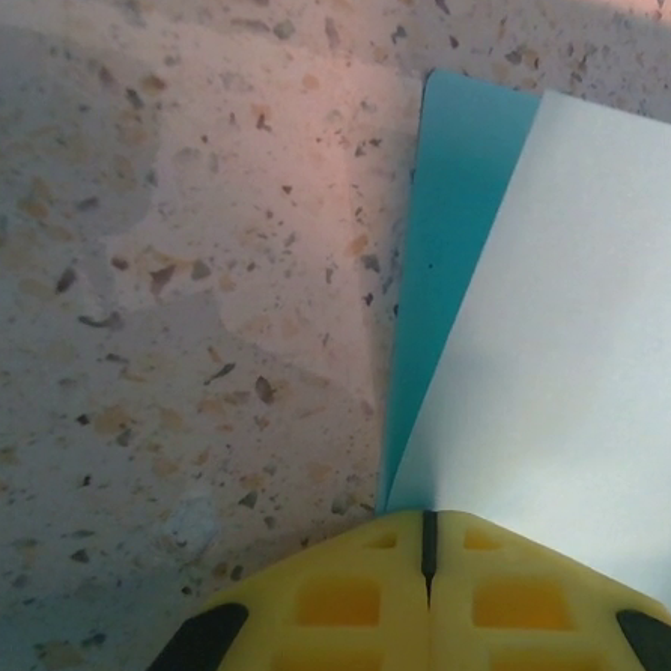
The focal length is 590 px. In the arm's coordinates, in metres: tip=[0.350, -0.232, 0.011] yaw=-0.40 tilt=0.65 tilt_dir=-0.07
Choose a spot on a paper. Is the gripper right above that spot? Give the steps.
Paper: at (634, 373)
Going straight down, the gripper lands at: (422, 533)
Gap right in the image ≈ 0.044 m
Gap up in the image ≈ 0.020 m
Image right, in the arm's axes = (cos(yaw), sin(yaw)) = (cos(-0.40), sin(-0.40)) = (0.921, -0.389)
Image up, in the arm's axes = (-sin(yaw), cos(yaw)) = (0.389, 0.921)
Move = gap right * image right + gap up * image up = 0.044 * (0.921, -0.389) + 0.020 * (0.389, 0.921) = (0.048, 0.001) m
Goal = tip + move = (0.350, -0.232) + (0.048, 0.001) = (0.398, -0.231) m
Length of the move = sqrt(0.048^2 + 0.001^2) = 0.048 m
Lined up (within 0.02 m)? 0.048 >= 0.02, so no
